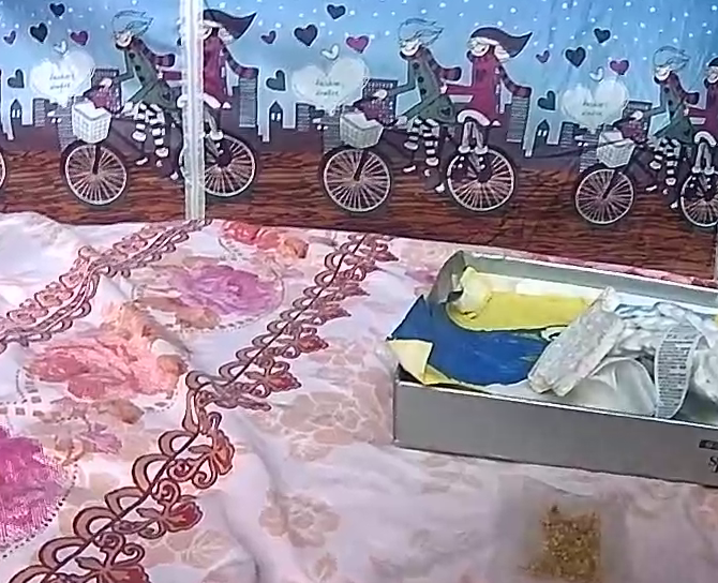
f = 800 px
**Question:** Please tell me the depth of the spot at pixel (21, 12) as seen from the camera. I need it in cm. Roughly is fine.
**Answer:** 112 cm

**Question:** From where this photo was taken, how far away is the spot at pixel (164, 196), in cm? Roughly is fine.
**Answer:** 121 cm

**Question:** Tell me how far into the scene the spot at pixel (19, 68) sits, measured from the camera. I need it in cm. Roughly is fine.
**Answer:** 115 cm

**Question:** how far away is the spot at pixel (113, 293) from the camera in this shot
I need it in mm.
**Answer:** 569 mm

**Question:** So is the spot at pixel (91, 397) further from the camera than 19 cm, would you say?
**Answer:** Yes

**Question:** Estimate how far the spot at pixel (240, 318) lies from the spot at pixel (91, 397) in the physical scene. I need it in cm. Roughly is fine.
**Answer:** 16 cm

